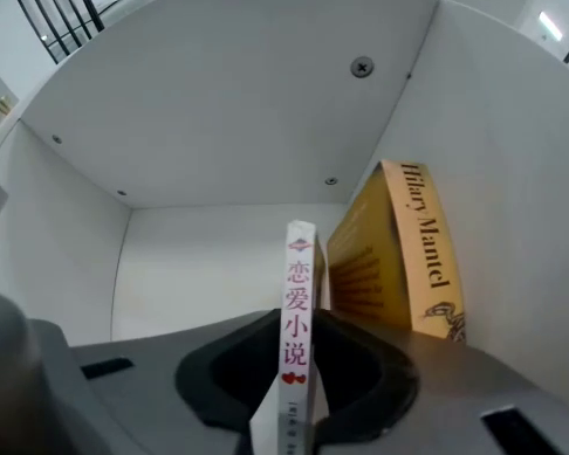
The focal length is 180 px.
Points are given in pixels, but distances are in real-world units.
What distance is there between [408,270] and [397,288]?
1.1 centimetres

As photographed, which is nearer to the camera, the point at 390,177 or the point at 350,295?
the point at 390,177

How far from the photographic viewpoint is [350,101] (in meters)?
0.108

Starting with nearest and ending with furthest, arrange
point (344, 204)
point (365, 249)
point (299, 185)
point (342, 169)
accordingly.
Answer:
point (365, 249)
point (342, 169)
point (299, 185)
point (344, 204)

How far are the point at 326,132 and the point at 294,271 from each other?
11.9 centimetres

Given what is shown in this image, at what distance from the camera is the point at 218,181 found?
0.700ft

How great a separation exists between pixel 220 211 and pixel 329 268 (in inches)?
7.09

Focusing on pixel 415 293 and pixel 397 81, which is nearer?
pixel 415 293

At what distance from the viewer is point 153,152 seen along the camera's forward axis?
0.159 meters

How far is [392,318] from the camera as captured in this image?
76 millimetres

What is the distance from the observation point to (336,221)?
0.805 feet

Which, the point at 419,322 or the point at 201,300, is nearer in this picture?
the point at 419,322

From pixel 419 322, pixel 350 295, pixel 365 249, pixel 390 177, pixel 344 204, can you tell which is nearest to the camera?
pixel 419 322

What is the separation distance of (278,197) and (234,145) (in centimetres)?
10.2

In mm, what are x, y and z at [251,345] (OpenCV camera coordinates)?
(-16, 54, 72)

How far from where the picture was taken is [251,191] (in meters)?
0.232

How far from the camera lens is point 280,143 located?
0.154m

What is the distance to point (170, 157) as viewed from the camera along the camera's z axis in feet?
0.550

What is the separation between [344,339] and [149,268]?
11.69 inches

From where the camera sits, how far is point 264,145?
15.7 centimetres

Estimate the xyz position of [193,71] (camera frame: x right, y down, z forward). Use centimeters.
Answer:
(-6.3, -10.3, 8.9)

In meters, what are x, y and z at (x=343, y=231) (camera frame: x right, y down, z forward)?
(0.054, 0.003, 0.157)

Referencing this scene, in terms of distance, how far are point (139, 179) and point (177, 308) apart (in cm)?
18.4
